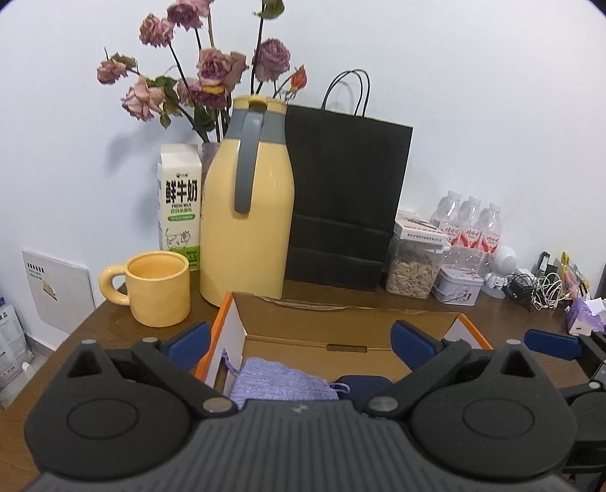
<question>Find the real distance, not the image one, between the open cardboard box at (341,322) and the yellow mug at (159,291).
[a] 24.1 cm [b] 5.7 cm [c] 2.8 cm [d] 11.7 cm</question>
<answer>a</answer>
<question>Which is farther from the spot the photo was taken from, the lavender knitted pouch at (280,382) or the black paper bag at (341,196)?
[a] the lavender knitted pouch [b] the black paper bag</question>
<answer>b</answer>
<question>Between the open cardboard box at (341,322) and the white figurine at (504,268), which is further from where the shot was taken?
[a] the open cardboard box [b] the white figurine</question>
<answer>b</answer>
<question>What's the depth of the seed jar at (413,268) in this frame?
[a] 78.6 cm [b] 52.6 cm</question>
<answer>b</answer>
